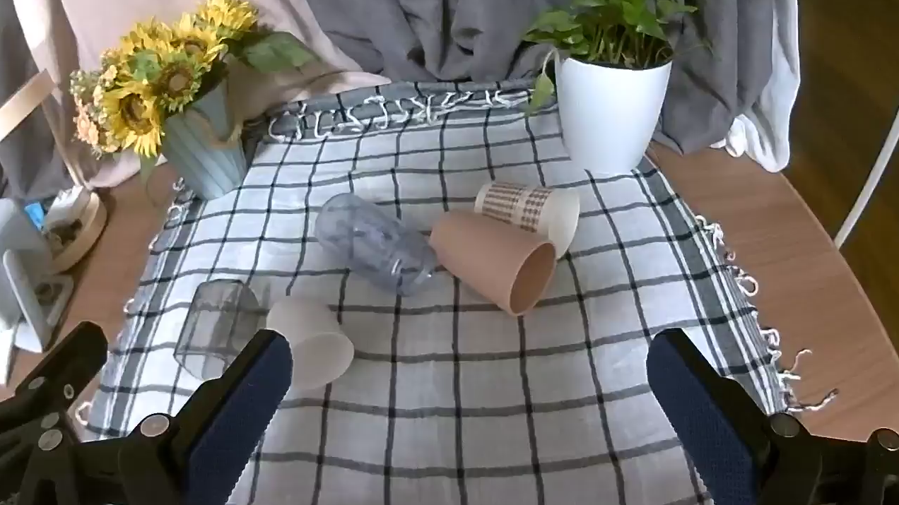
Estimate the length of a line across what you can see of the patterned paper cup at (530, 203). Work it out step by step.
Physical size ~ 10.0 cm
Edges: (491, 182), (575, 229)
Size in the image = sqrt((575 - 491)**2 + (229 - 182)**2) = 96 px
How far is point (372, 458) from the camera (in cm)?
30.0
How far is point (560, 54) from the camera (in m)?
0.447
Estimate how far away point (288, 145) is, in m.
0.642
